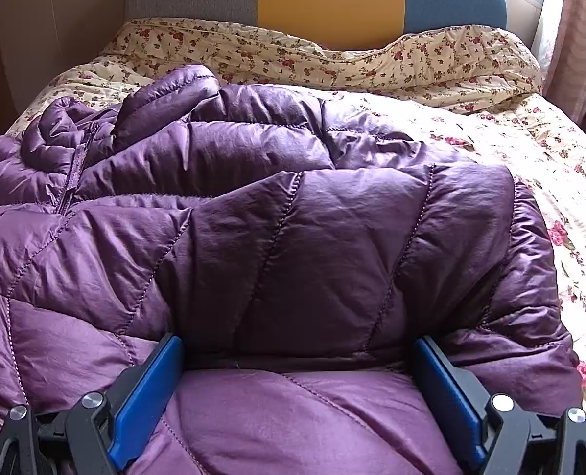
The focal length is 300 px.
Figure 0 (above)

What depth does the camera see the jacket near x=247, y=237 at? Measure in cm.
10.5 cm
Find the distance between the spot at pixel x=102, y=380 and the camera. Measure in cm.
7.4 cm
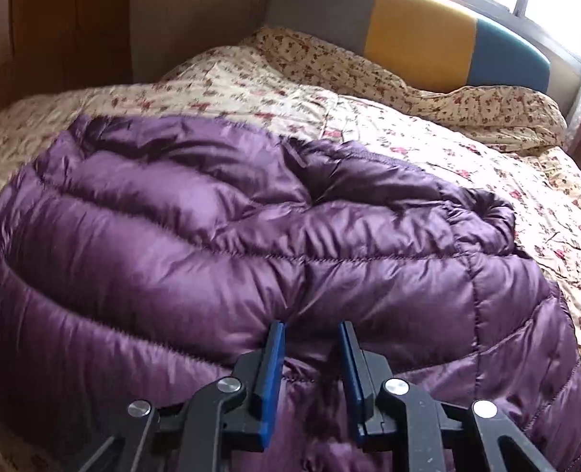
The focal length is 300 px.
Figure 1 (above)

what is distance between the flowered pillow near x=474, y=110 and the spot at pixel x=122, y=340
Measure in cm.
113.6 cm
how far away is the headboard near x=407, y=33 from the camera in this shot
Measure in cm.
77.8 cm
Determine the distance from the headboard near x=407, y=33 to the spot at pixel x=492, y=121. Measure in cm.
43.6 cm
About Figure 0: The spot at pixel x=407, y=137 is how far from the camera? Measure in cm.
17.7 cm
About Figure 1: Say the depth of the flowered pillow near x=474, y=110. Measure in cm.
83.1 cm
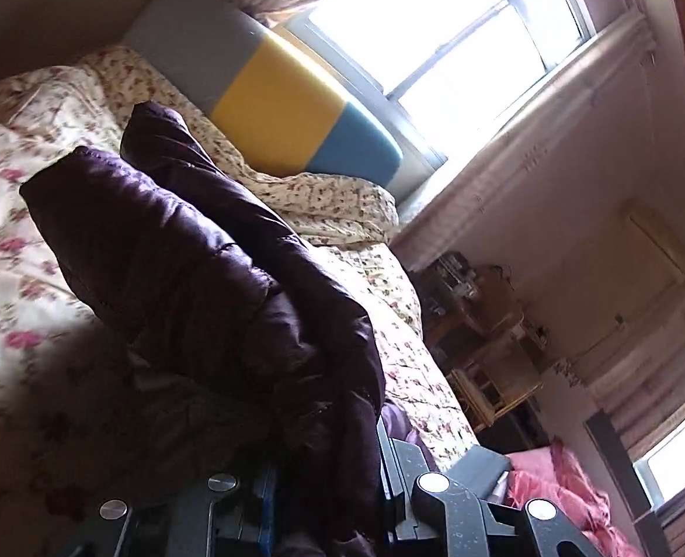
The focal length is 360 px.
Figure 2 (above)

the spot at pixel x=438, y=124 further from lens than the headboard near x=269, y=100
yes
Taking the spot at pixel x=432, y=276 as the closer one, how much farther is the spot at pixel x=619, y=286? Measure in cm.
39.1 cm
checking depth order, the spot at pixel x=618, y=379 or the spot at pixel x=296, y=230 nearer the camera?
the spot at pixel x=296, y=230
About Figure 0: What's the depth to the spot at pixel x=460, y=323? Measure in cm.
9.8 cm
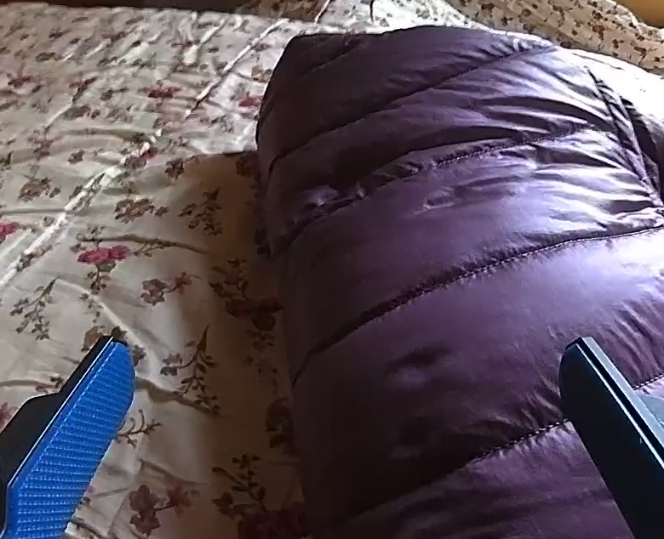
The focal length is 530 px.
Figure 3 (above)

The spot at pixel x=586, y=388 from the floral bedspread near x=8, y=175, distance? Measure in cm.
40.8 cm
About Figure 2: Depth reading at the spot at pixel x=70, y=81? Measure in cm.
51.6 cm
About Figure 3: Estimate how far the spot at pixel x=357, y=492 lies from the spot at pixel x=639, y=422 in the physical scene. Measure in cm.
9.1 cm
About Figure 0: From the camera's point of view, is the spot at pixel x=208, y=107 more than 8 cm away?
yes
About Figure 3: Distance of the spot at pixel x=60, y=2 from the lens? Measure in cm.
123.5 cm
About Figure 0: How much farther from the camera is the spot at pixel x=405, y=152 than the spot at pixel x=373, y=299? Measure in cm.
6.2 cm
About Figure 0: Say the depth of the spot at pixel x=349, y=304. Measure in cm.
9.8 cm
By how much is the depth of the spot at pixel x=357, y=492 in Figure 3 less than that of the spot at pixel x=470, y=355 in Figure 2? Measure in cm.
180.2 cm
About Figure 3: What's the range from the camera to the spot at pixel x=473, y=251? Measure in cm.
17.7 cm
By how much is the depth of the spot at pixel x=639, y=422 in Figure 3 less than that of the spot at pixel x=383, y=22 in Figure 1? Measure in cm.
70.0 cm
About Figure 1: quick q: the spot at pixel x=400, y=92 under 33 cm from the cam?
no
